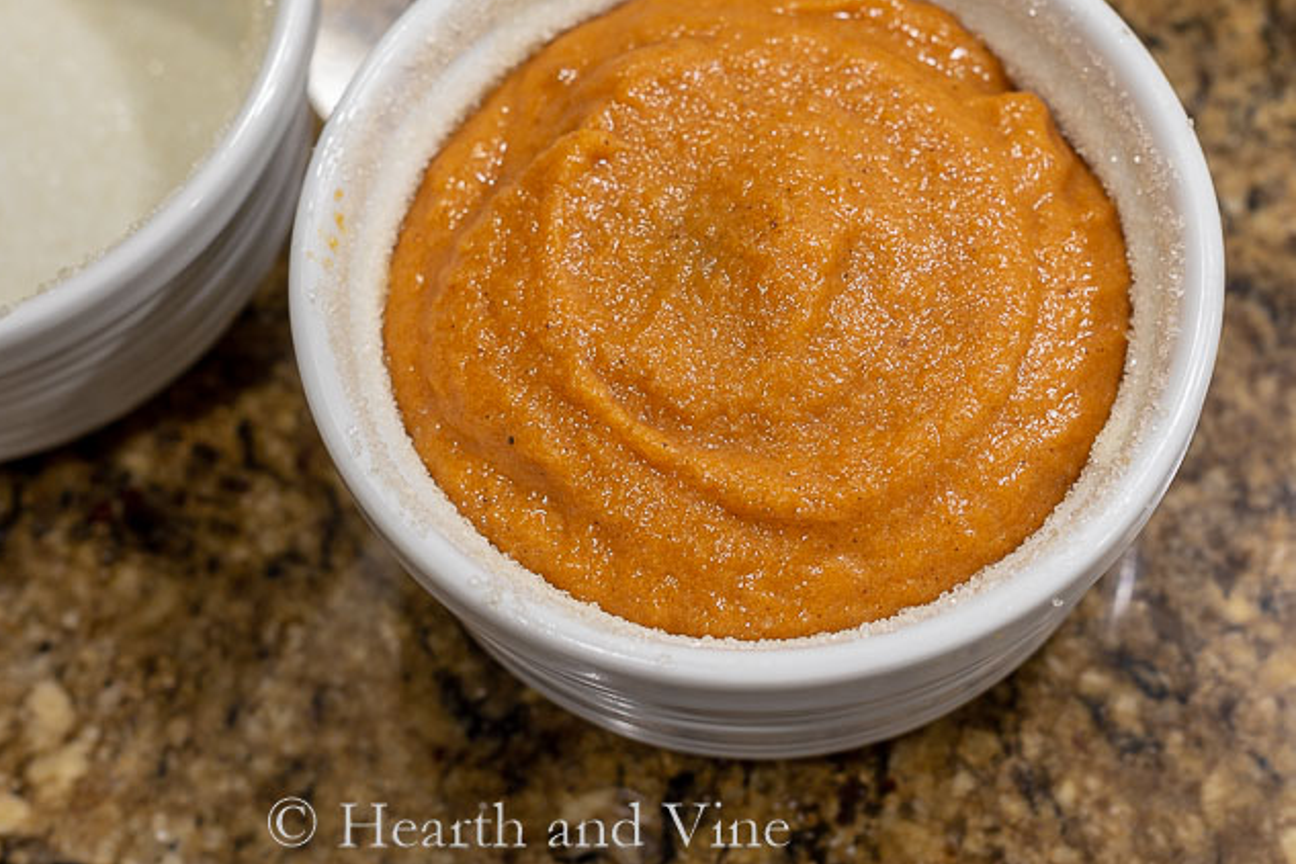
- viewer distance to the ramekin rim at column 805, row 652 (m): 0.260
